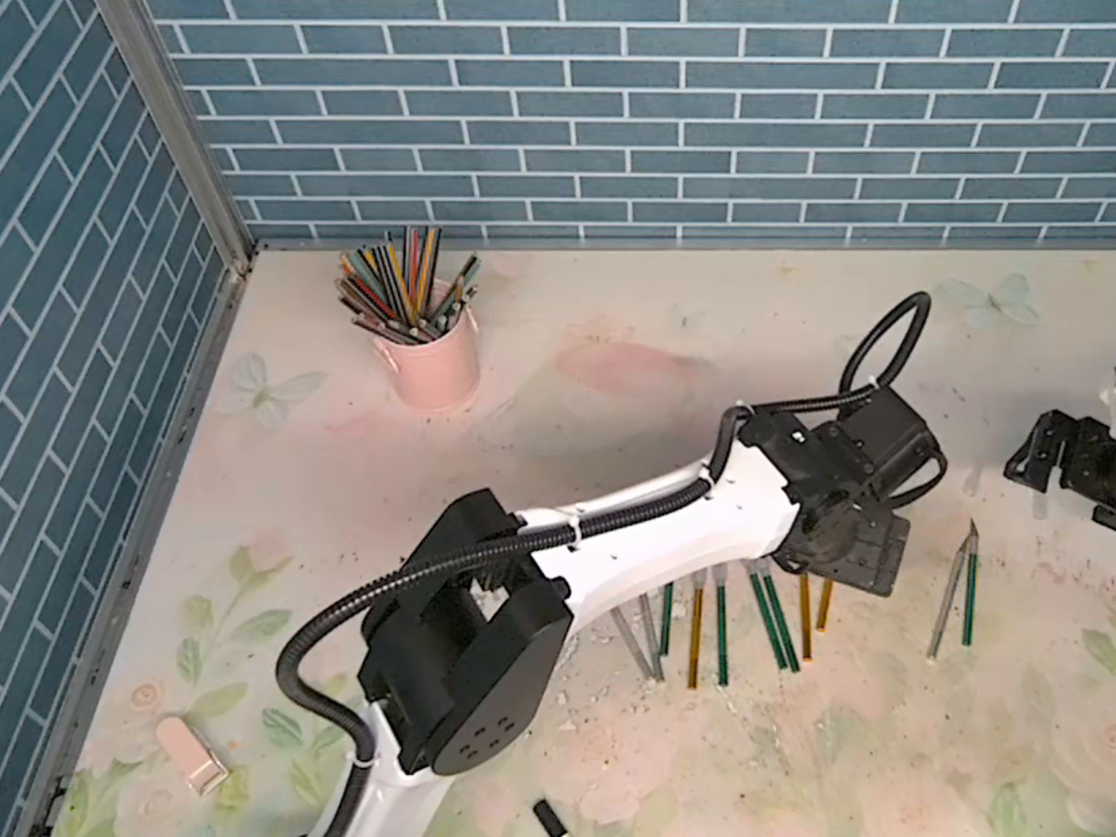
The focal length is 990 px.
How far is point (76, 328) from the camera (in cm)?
93.7
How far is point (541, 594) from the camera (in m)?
0.498
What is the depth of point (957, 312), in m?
1.178
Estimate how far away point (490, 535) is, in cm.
51.9
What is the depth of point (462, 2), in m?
1.015
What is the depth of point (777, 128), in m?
1.137
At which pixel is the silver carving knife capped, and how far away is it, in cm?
(938, 632), 91.9 cm
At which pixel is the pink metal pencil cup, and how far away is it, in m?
(440, 373), 1.024 m
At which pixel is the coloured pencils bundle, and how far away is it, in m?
(390, 284), 1.000 m
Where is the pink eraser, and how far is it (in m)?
(199, 766), 0.815 m
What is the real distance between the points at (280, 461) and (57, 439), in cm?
21.0
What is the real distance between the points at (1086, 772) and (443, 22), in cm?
93.4
